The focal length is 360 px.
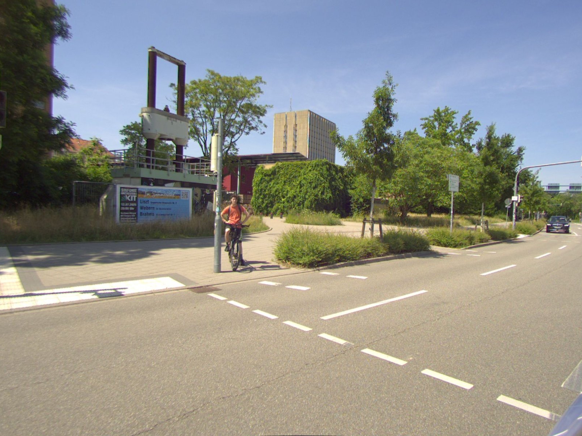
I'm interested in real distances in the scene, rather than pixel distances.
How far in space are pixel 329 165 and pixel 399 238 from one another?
2557 centimetres

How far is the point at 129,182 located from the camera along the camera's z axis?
1710 cm

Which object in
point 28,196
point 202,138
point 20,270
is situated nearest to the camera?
point 20,270

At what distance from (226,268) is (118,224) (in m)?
6.69

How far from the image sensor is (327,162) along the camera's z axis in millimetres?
37411

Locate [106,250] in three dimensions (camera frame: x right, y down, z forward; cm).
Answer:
(-528, 90, 1056)

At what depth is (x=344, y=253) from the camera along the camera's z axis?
34.0 feet

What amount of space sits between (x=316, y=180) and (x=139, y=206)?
22799 millimetres

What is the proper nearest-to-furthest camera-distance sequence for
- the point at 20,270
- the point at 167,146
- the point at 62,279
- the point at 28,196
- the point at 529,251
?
the point at 62,279 → the point at 20,270 → the point at 529,251 → the point at 28,196 → the point at 167,146

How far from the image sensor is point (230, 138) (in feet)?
153

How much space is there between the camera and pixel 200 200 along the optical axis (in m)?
19.4

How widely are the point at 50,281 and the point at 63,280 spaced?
21 centimetres

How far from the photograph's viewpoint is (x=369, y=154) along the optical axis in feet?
38.1

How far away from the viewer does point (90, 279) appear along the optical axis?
7358 millimetres

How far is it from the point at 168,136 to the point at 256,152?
1271 inches

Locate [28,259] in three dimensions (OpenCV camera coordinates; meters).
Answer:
(-6.31, 0.96, 8.90)

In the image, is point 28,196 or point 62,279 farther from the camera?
point 28,196

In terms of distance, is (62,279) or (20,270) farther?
(20,270)

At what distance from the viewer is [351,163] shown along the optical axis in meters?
13.2

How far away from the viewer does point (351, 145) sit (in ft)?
37.0

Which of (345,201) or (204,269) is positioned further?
(345,201)

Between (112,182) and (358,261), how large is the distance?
10594mm

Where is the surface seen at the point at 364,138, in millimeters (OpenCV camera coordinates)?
(2499, -2596, 12162)
